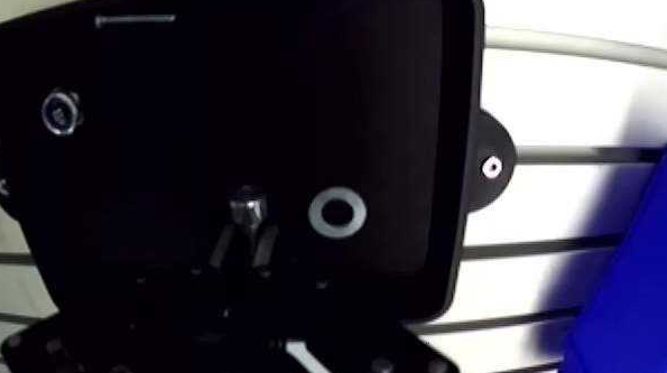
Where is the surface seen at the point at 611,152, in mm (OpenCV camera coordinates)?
(136, -17, 178)

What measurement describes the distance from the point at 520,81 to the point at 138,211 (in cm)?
17.0

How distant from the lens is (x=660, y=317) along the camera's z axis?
0.153 m

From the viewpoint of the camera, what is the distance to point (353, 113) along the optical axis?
0.159m

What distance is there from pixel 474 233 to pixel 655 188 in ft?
0.339

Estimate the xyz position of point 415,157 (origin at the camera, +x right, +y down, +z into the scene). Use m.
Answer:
(0.032, -0.012, 0.167)

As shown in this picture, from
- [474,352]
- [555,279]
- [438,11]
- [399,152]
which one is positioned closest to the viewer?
[438,11]

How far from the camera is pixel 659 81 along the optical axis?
15.5 centimetres

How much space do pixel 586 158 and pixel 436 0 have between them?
4.16 inches

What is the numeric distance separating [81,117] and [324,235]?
11.3 centimetres

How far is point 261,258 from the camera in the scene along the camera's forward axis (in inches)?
5.91

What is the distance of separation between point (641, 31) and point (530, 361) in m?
0.201

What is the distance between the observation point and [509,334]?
22.3cm

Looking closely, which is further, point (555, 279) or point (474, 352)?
point (474, 352)

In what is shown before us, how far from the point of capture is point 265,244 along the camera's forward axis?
16.1 cm

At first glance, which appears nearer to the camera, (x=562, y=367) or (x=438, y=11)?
(x=438, y=11)

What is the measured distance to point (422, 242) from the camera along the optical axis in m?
0.185

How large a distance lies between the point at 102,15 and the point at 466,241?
0.182 m

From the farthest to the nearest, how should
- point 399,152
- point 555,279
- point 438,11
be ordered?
1. point 555,279
2. point 399,152
3. point 438,11

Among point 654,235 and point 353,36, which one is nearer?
point 353,36

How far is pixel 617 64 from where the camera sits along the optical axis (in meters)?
0.153

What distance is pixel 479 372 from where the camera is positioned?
23.6cm

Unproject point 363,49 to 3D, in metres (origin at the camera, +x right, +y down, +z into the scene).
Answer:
(0.011, -0.049, 0.148)
